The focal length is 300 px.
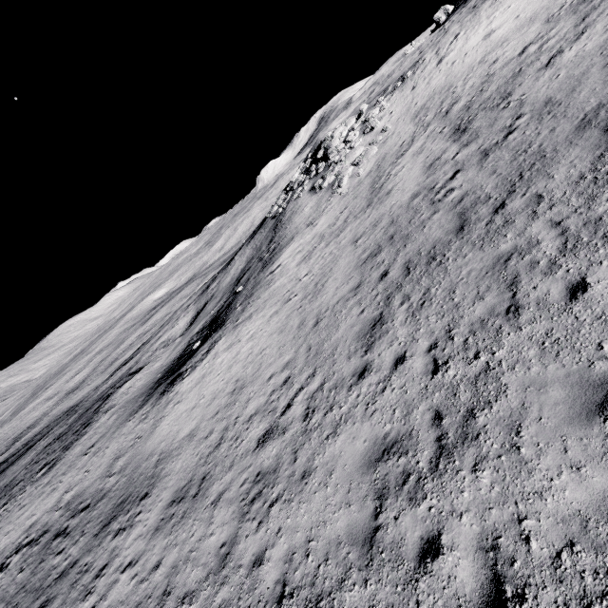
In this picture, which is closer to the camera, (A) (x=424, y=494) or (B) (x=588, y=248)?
(A) (x=424, y=494)

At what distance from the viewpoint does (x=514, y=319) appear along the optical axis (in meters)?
6.88

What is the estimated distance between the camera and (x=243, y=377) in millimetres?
13438

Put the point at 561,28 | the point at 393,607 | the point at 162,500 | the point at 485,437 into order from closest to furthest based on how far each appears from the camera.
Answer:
the point at 393,607
the point at 485,437
the point at 162,500
the point at 561,28

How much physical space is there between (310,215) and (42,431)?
78.8 meters

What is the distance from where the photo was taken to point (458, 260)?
927 centimetres

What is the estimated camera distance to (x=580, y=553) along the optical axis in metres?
4.04

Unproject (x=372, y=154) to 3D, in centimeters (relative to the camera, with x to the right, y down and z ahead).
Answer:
(457, -994, 2019)

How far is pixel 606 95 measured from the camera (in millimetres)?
9430

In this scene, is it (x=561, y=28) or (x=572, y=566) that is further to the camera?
(x=561, y=28)

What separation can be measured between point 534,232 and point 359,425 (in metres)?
6.85

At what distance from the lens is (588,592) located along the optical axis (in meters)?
3.80

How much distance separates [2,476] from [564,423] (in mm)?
58438

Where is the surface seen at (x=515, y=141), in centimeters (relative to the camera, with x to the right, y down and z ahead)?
(777, -599, 1118)

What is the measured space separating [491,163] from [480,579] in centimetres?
1232

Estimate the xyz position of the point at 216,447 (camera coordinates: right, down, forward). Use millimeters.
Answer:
(-3247, 5319, 11234)

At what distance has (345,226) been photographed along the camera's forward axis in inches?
669

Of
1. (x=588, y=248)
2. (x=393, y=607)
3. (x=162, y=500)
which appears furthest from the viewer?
(x=162, y=500)

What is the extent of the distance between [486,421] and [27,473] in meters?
37.9

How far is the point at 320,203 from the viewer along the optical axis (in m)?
22.5

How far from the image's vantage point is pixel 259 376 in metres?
12.6

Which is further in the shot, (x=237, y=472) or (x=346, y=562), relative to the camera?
(x=237, y=472)

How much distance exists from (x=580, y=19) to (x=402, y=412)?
61.4 feet
